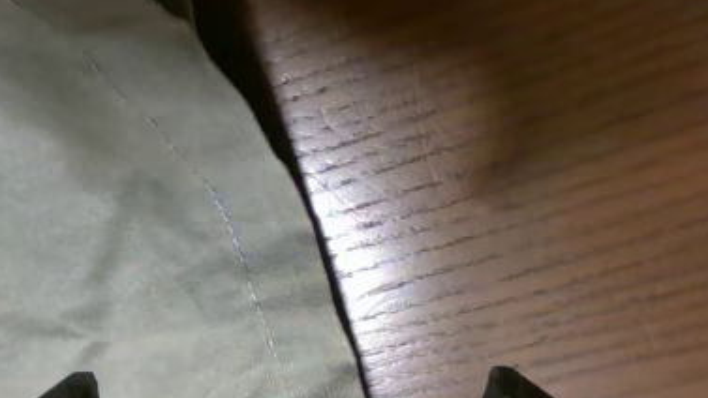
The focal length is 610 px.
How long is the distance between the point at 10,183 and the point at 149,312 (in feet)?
0.132

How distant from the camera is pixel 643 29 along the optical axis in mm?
108

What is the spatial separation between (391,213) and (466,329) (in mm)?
35

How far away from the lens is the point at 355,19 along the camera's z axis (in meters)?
0.104

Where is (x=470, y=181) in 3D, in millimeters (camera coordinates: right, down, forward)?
(22, -3, 120)

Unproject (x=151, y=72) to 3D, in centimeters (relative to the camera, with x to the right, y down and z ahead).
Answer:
(-3.6, -2.3, 10.6)

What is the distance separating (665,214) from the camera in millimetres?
126

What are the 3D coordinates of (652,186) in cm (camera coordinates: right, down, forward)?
(5.6, -0.2, 12.3)

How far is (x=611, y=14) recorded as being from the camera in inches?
4.19

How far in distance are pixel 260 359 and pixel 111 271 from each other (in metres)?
0.039

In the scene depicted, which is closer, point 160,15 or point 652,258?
point 160,15

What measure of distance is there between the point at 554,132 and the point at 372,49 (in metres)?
0.037

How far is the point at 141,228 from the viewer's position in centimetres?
12.1

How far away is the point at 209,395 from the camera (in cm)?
14.3

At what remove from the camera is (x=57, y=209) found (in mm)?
118

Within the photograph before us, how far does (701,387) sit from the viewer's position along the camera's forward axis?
5.86 inches

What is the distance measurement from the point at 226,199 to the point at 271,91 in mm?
24

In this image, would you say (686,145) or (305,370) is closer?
(686,145)

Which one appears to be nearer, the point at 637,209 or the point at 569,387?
the point at 637,209

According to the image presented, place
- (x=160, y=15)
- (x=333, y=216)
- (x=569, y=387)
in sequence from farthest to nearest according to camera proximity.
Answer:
1. (x=569, y=387)
2. (x=333, y=216)
3. (x=160, y=15)

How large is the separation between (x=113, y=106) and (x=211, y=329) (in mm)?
55

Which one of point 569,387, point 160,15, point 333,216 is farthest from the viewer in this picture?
point 569,387

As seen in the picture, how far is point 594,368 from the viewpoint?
14.5cm
